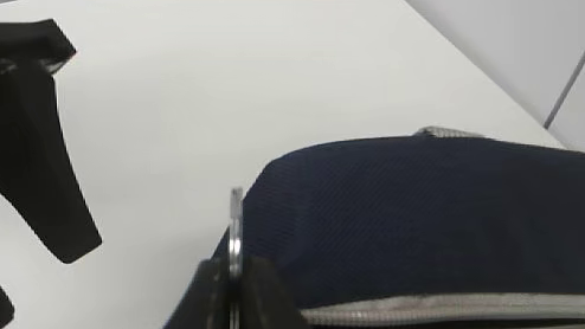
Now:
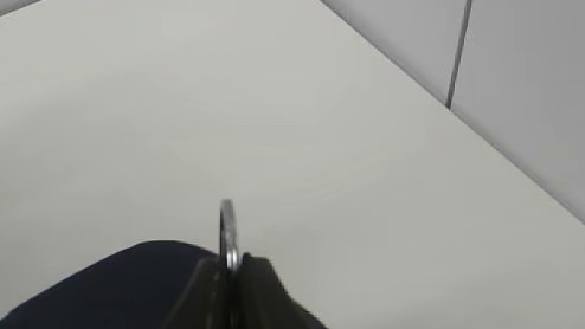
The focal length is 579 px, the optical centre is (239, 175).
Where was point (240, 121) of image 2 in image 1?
[356, 109]
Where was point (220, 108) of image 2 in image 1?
[336, 95]
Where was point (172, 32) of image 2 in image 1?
[285, 23]
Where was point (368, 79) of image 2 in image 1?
[472, 92]
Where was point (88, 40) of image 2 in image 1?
[206, 17]
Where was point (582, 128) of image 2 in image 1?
out of view
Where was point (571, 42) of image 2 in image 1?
out of view
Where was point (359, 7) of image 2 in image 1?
[465, 29]
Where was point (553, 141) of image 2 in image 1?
out of view
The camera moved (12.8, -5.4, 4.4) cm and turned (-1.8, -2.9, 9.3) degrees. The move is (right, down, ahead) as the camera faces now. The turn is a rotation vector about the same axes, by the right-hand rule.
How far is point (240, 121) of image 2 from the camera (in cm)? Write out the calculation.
Same point in image 1: (356, 109)
Lens distortion: small
Without the rotation = (356, 109) rotated by (1.8, 2.9, -9.3) degrees = (373, 69)
Shift in x = 373 − 240 = 133 px
Pixels from centre = 373 − 239 = 134 px
Depth = (focal length × move right − pixels from centre × move ahead) / shift = (579 × 12.8 − 134 × 4.4) / 133 = (7411.2 − 589.6) / 133 = 6821.6 / 133 = 51.3 cm
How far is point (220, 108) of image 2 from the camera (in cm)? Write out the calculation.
Same point in image 1: (336, 95)
Lens distortion: small
Without the rotation = (336, 95) rotated by (1.8, 2.9, -9.3) degrees = (351, 58)
Shift in x = 351 − 220 = 131 px
Pixels from centre = 351 − 239 = 112 px
Depth = (focal length × move right − pixels from centre × move ahead) / shift = (579 × 12.8 − 112 × 4.4) / 131 = (7411.2 − 492.8) / 131 = 6918.4 / 131 = 52.8 cm
